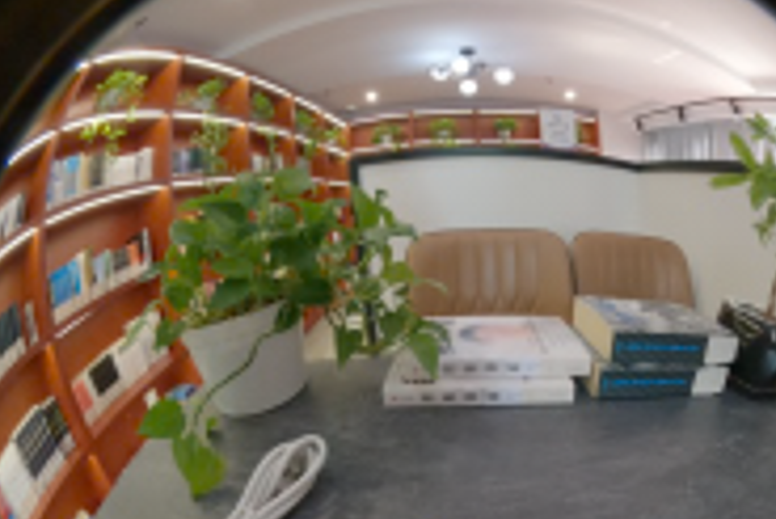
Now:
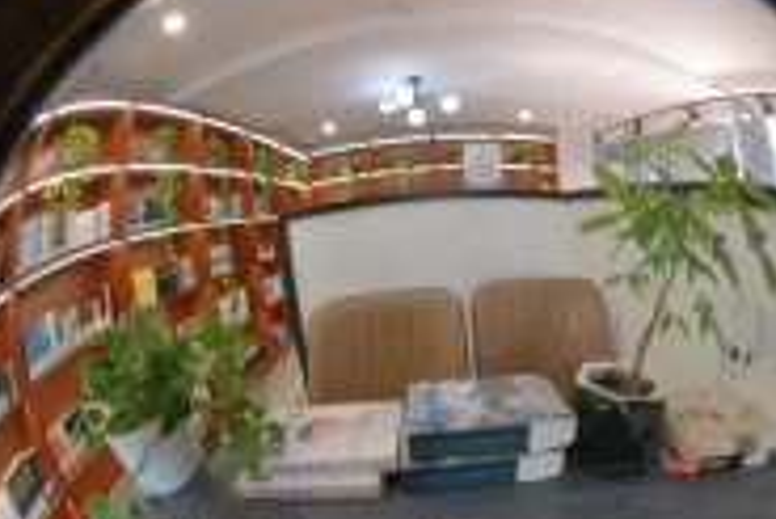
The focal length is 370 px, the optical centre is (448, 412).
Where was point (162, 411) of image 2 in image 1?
[283, 296]
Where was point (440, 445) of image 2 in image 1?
[639, 347]
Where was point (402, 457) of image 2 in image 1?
[601, 358]
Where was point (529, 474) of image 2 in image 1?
[701, 388]
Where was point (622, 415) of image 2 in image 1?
[770, 341]
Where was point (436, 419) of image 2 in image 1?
[631, 323]
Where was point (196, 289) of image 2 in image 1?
hidden
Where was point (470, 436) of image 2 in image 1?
[663, 341]
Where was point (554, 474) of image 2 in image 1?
[718, 391]
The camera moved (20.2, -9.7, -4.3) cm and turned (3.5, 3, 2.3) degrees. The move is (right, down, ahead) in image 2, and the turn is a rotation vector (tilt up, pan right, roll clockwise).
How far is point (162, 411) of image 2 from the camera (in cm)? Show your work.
Same point in image 1: (283, 296)
Lens distortion: too large to triangulate
Depth ≈ 40.7 cm
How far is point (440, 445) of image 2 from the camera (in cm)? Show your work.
Same point in image 1: (639, 347)
Lens distortion: too large to triangulate
Depth ≈ 42.7 cm
